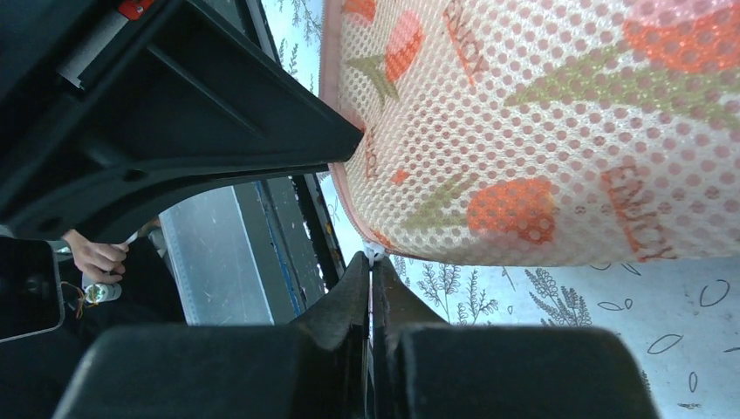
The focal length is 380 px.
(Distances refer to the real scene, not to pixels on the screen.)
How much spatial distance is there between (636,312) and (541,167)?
0.282 feet

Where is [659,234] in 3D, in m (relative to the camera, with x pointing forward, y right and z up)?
(0.079, 0.061, -0.004)

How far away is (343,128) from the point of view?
0.14 m

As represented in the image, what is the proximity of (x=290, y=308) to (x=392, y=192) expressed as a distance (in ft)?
0.86

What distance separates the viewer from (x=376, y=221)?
0.405 feet

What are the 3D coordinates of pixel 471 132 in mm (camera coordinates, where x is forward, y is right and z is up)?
(99, 26, 22)

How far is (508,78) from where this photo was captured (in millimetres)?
92

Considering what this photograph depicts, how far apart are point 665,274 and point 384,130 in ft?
0.35

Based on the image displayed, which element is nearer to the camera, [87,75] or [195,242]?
[87,75]

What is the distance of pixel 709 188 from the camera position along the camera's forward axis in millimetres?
72

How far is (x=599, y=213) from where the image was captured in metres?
0.08

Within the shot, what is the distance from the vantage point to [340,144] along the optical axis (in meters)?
0.14

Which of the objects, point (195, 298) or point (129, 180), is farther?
point (195, 298)

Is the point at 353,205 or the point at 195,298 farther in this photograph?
the point at 195,298

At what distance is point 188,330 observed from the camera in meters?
0.03

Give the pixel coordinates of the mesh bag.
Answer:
(540, 131)

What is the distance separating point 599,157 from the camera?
0.08m

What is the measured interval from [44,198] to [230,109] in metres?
0.07
